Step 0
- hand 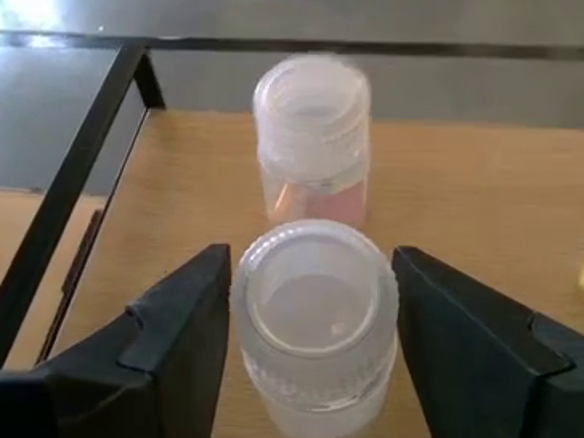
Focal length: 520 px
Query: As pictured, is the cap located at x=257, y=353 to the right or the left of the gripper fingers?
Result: Left.
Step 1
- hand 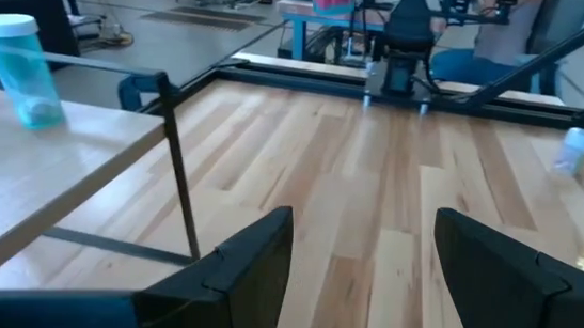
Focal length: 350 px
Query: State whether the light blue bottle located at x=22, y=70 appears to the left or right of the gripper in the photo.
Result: Left.
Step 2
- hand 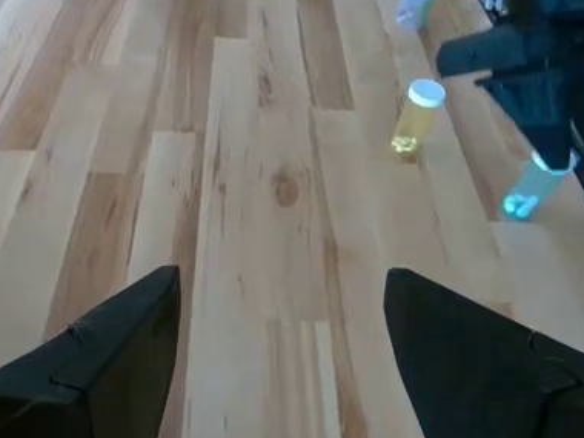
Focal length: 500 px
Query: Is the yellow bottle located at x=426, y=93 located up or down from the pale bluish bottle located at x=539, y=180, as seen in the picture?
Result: Up.
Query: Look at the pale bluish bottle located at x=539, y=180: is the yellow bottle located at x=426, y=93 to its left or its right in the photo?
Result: Left.
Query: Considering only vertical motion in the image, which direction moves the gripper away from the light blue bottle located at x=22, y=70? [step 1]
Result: Down.
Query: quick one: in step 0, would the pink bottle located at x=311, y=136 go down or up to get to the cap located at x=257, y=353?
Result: Down.
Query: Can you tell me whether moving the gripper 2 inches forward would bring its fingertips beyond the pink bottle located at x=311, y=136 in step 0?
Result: Yep.
